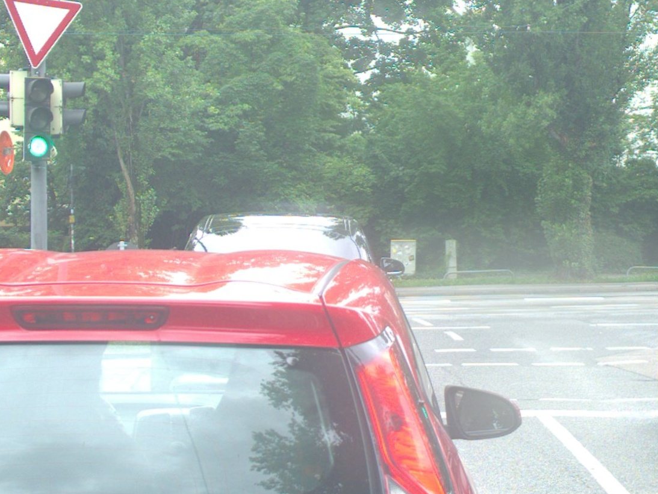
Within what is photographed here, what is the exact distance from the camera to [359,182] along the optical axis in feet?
196

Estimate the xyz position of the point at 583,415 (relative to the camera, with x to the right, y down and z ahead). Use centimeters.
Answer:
(207, 136, 1671)

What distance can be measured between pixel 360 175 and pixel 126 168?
6.76 meters

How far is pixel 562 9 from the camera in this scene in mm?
49437

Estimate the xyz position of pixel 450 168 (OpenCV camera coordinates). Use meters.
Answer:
(3.45, -2.20, 58.51)

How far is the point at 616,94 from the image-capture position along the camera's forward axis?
170ft

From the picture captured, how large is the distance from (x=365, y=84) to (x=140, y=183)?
17.0 m

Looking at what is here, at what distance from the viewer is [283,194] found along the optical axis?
5903 centimetres

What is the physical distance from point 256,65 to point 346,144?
361 centimetres

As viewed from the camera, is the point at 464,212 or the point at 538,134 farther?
the point at 464,212

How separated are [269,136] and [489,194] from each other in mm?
6661

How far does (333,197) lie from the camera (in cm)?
5935

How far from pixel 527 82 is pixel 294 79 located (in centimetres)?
912

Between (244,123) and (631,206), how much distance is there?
11.3 meters

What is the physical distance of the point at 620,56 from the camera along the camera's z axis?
176ft

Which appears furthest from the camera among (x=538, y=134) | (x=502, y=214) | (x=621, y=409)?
(x=502, y=214)

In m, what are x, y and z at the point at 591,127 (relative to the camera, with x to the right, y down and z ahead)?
(6.72, -3.05, 52.76)

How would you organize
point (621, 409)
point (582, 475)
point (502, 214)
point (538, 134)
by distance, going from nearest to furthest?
1. point (582, 475)
2. point (621, 409)
3. point (538, 134)
4. point (502, 214)

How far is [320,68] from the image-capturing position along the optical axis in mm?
59515

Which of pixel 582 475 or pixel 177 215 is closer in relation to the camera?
pixel 582 475

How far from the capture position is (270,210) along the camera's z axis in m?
59.3

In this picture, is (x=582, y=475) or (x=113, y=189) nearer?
(x=582, y=475)

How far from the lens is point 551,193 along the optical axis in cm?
5888
